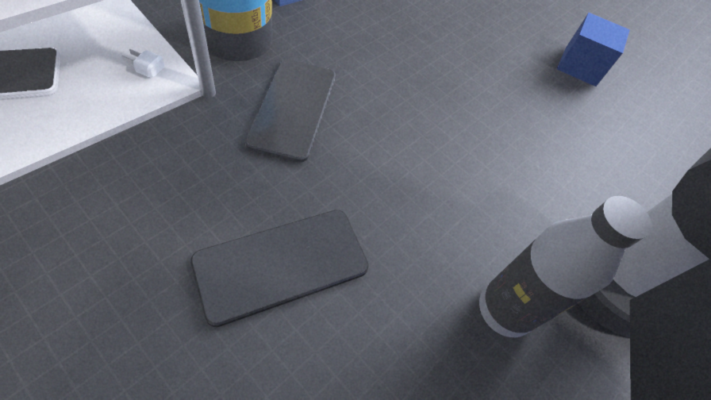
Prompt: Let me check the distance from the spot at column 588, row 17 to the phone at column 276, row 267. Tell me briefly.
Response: Roughly 0.522 meters.

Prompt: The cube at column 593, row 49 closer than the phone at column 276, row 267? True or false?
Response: false

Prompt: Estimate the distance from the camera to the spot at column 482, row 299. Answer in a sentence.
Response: It's about 0.407 meters away.

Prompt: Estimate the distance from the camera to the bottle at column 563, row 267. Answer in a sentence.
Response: I'd estimate 0.298 meters.

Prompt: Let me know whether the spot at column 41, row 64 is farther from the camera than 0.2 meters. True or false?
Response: true

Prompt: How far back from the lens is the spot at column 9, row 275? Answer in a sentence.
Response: Its depth is about 0.372 meters.

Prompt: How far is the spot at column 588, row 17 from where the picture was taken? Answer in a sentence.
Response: The depth is 0.588 meters.

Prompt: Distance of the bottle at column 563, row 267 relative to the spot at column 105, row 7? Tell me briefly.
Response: Around 0.585 meters.

